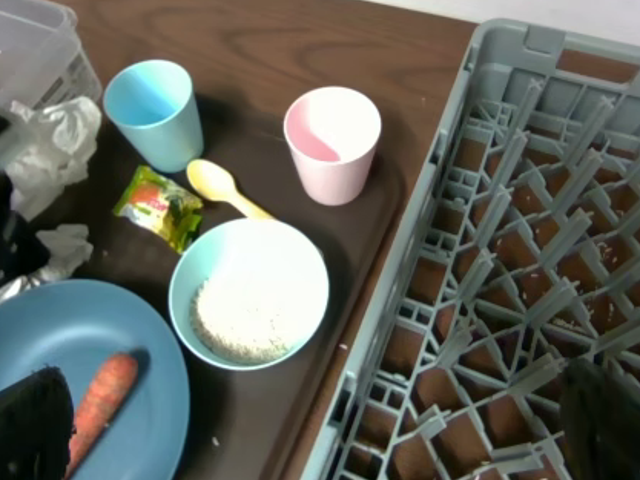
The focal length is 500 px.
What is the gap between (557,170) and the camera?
1.466 feet

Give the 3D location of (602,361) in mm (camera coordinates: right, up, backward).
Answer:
(206, -89, -371)

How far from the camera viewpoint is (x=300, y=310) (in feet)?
1.306

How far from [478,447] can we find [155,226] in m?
0.301

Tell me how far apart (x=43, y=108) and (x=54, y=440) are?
0.454m

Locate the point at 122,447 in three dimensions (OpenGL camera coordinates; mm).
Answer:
(-147, -153, -367)

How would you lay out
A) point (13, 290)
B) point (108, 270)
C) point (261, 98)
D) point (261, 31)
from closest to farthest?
point (13, 290) → point (108, 270) → point (261, 98) → point (261, 31)

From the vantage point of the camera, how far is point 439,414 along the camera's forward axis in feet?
1.126

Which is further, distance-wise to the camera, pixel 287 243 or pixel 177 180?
pixel 177 180

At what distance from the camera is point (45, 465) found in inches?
3.39

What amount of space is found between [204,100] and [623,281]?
1.372ft

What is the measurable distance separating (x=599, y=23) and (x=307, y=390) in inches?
18.27

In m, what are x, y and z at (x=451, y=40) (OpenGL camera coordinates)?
(0.145, 0.219, -0.543)

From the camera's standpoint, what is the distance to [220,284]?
40.9 cm

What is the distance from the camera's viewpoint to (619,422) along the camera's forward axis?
0.081 meters

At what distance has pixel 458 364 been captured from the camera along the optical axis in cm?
38.0

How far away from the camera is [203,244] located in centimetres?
39.5

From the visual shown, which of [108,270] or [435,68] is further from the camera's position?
[435,68]

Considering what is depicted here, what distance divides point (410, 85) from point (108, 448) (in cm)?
43.1

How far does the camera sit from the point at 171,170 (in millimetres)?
475

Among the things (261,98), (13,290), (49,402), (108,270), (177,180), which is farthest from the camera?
(261,98)

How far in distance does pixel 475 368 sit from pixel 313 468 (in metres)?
0.162

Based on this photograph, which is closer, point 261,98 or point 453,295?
point 453,295
